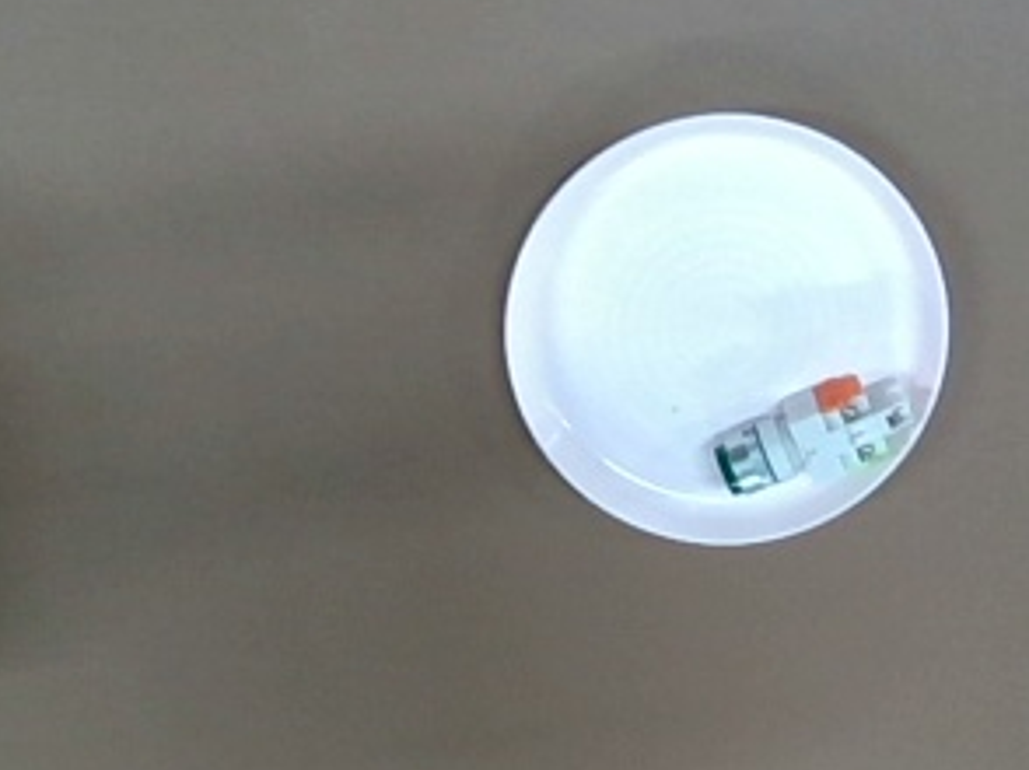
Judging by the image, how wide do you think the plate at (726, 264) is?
Approx. 18.5 cm
